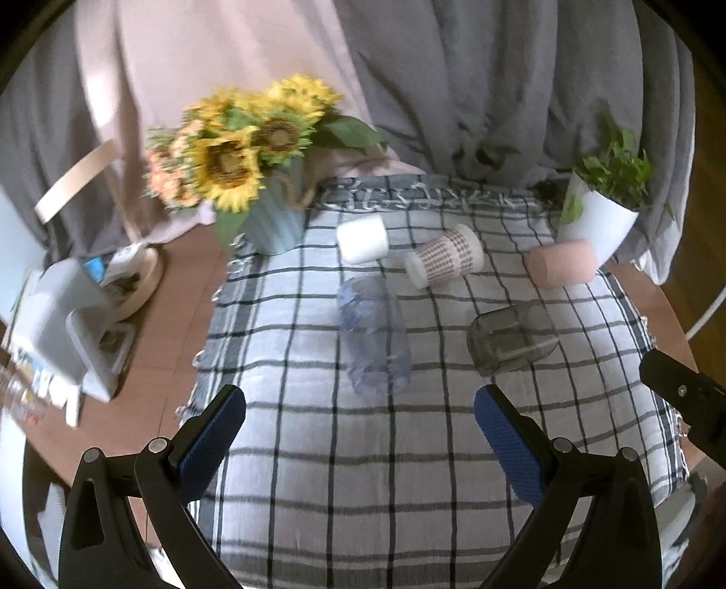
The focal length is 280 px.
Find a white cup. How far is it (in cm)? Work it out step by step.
Position in the image: (361, 238)
Endpoints: (338, 246), (387, 232)
Apparent size = √((387 - 338)² + (246 - 232)²) = 51 px
Actual size ≈ 6.9 cm
Distance = focal length × actual size / apparent size = 280 × 6.9 / 51 = 37.9 cm
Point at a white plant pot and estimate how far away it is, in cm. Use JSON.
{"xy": [591, 217], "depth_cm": 31.2}
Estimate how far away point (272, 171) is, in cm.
30.8
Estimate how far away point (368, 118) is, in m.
0.447
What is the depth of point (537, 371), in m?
0.289
